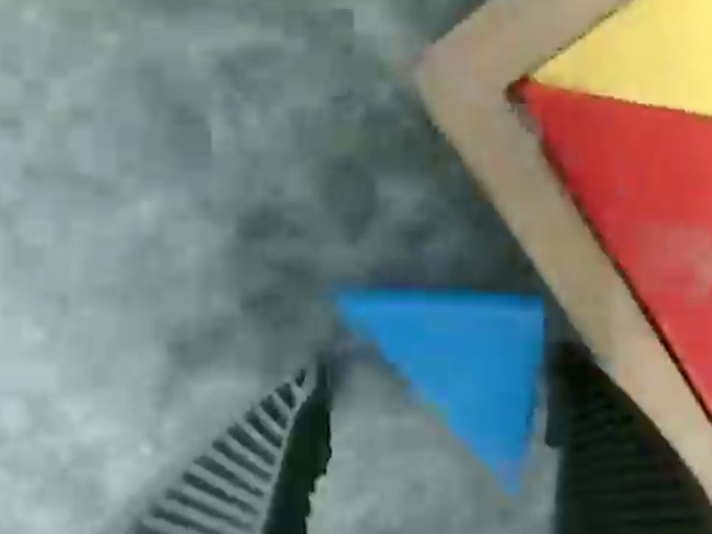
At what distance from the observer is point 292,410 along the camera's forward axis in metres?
0.107

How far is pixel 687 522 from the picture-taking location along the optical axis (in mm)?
81

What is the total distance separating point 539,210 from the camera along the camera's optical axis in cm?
9.8

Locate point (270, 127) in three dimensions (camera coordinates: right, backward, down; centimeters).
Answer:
(-1.3, -10.0, -2.0)

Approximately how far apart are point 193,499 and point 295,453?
0.058ft

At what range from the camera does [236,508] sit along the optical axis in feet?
0.289

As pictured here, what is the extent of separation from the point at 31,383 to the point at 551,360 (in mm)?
93

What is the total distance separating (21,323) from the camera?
0.119 m

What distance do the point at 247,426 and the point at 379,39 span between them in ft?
0.197

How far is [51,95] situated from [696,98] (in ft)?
0.296

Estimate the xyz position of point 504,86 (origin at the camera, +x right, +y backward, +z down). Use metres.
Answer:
(0.020, -0.091, -0.024)

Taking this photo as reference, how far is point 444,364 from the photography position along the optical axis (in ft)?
0.365

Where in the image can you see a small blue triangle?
[461, 367]

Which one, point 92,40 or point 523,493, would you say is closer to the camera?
point 92,40

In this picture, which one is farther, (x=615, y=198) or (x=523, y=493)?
(x=523, y=493)

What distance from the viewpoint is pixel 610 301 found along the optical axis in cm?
10.2

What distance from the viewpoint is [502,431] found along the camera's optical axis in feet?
0.380
